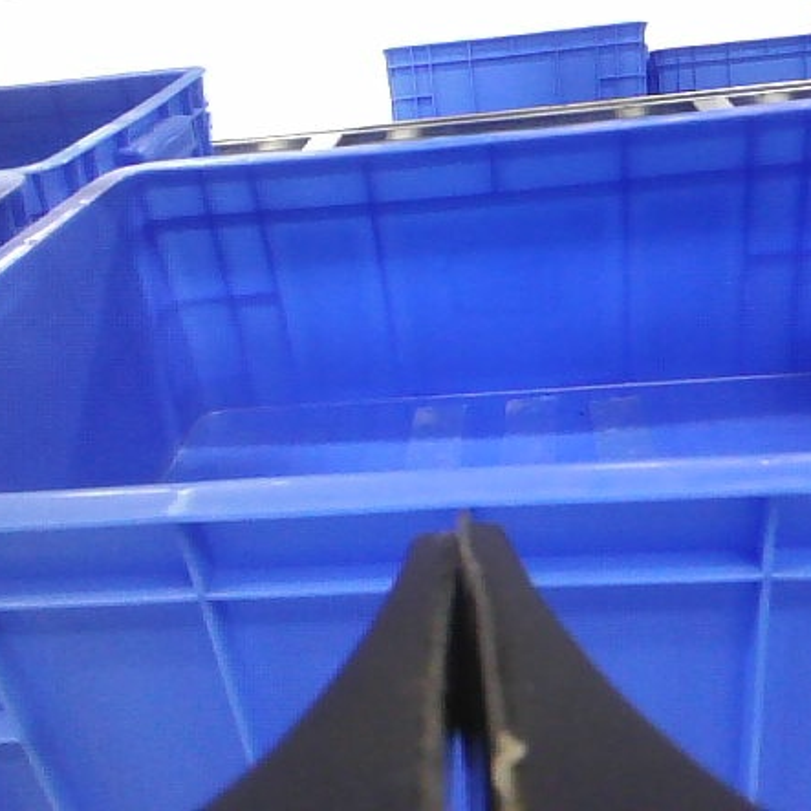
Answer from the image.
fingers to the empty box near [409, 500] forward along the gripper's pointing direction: 3 inches
